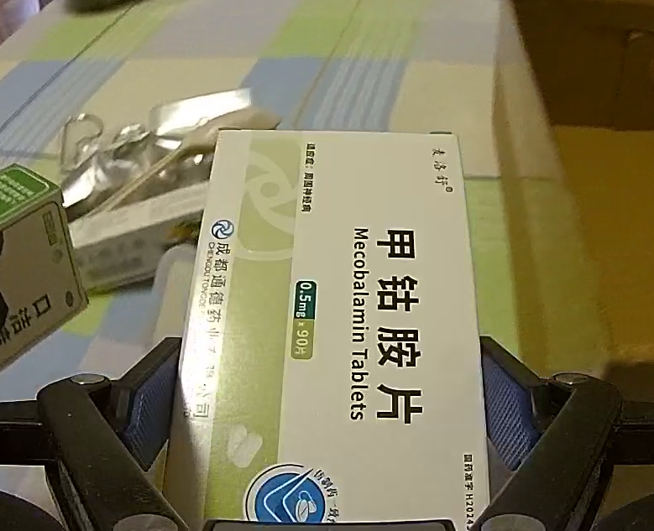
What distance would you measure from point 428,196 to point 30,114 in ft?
1.696

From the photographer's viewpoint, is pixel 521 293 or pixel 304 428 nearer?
pixel 304 428

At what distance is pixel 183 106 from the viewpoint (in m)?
0.424

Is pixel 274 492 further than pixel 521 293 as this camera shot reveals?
No

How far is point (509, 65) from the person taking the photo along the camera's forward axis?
0.348m

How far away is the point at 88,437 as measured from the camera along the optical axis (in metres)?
0.079

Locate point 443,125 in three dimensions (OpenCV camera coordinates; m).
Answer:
(0.092, -0.110, 0.482)

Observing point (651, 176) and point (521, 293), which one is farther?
point (651, 176)

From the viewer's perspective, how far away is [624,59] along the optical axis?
1.361ft

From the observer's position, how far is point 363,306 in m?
0.134

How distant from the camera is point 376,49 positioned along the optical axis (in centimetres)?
58.1

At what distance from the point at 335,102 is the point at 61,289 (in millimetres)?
349

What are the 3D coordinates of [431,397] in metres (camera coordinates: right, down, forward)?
(0.021, 0.027, 0.123)

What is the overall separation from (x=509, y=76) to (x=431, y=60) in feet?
0.739

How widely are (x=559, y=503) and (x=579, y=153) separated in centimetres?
42.6

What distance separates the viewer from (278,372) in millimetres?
126

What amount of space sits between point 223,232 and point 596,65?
15.24 inches

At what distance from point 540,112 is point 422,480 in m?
0.190

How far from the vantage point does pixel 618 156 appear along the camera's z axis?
1.428ft

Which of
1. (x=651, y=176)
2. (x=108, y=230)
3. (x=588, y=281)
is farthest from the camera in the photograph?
(x=651, y=176)

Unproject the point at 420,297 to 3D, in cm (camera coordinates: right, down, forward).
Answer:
(2.0, 0.7, 13.5)

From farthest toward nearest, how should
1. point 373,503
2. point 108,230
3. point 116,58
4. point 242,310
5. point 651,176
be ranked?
point 116,58
point 651,176
point 108,230
point 242,310
point 373,503

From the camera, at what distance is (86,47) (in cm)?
64.1
